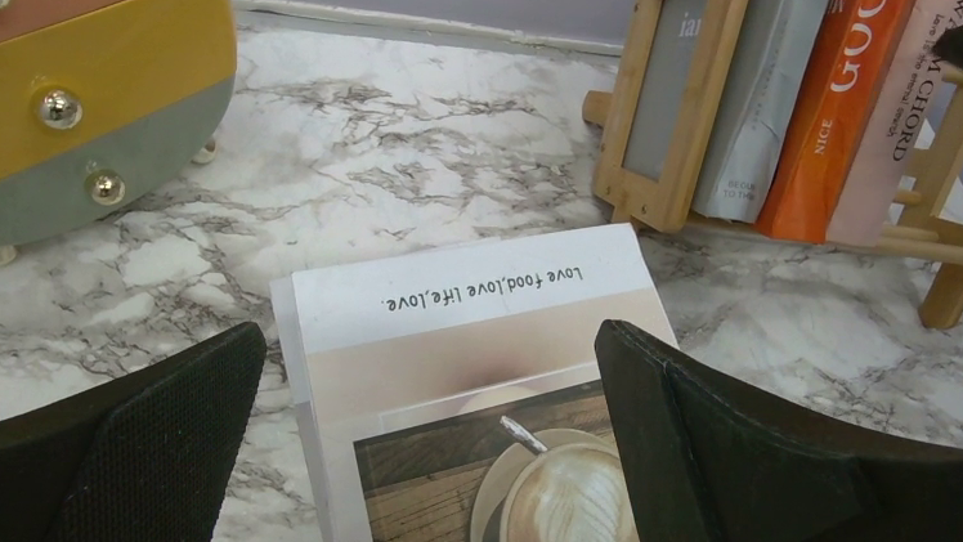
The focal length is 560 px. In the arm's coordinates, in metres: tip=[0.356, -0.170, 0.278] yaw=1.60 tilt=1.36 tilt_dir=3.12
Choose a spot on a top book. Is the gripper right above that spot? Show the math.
Top book: at (438, 339)
Spot straight below the gripper: (397, 394)
Offset right in the image ≈ 0.016 m
Offset up in the image ≈ 0.022 m
Image right, in the arm's axes = (cos(yaw), sin(yaw)) = (cos(1.60), sin(1.60)) = (-0.029, 1.000)
Image up, in the arm's axes = (-sin(yaw), cos(yaw)) = (-1.000, -0.029)
Move = offset right · image right + offset up · image up = 0.016 · (-0.029, 1.000) + 0.022 · (-1.000, -0.029) = (-0.022, 0.015) m
New position = tip + move = (0.356, -0.170) + (-0.022, 0.015) = (0.334, -0.155) m
Distance to move = √((-0.022)² + 0.015²) = 0.027 m
Lined up (within 0.02 m)? 0.027 ≥ 0.02, so no
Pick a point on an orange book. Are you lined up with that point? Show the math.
Orange book: at (802, 198)
Spot straight below the gripper: (397, 394)
Offset right in the image ≈ 0.250 m
Offset up in the image ≈ 0.139 m
Image right, in the arm's axes = (cos(yaw), sin(yaw)) = (cos(1.60), sin(1.60)) = (-0.029, 1.000)
Image up, in the arm's axes = (-sin(yaw), cos(yaw)) = (-1.000, -0.029)
Move = offset right · image right + offset up · image up = 0.250 · (-0.029, 1.000) + 0.139 · (-1.000, -0.029) = (-0.146, 0.246) m
New position = tip + move = (0.356, -0.170) + (-0.146, 0.246) = (0.210, 0.076) m
Distance to move = √((-0.146)² + 0.246²) = 0.286 m
Lined up (within 0.02 m)? 0.286 ≥ 0.02, so no
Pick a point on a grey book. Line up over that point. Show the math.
Grey book: at (757, 83)
Spot straight below the gripper: (397, 394)
Offset right in the image ≈ 0.216 m
Offset up in the image ≈ 0.203 m
Image right, in the arm's axes = (cos(yaw), sin(yaw)) = (cos(1.60), sin(1.60)) = (-0.029, 1.000)
Image up, in the arm's axes = (-sin(yaw), cos(yaw)) = (-1.000, -0.029)
Move = offset right · image right + offset up · image up = 0.216 · (-0.029, 1.000) + 0.203 · (-1.000, -0.029) = (-0.209, 0.210) m
New position = tip + move = (0.356, -0.170) + (-0.209, 0.210) = (0.147, 0.040) m
Distance to move = √((-0.209)² + 0.210²) = 0.296 m
Lined up already (within 0.02 m)? 0.296 ≥ 0.02, so no
